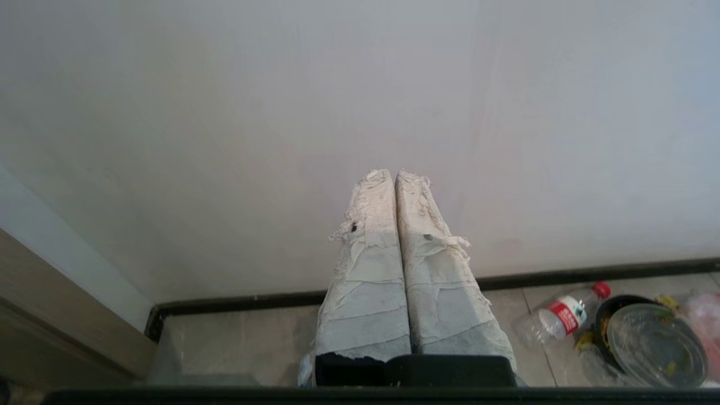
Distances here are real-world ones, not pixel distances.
Pixel (112, 174) and pixel (659, 300) sit about 101.5 cm from each other.
The actual distance between pixel (558, 22) and pixel (580, 187) is close to 29.8 cm.
Comparing pixel (659, 300) and pixel (112, 174), the more distant object is pixel (659, 300).
Ranking pixel (568, 266) and pixel (580, 187) by depth, the farther comes out as pixel (568, 266).
Between pixel (577, 109) and pixel (558, 22), the one that comes first in depth is pixel (558, 22).
Pixel (232, 342) appears at a camera distance of 76.6 cm.
The vector from pixel (232, 342) to pixel (577, 109) has a length of 75.7 cm.
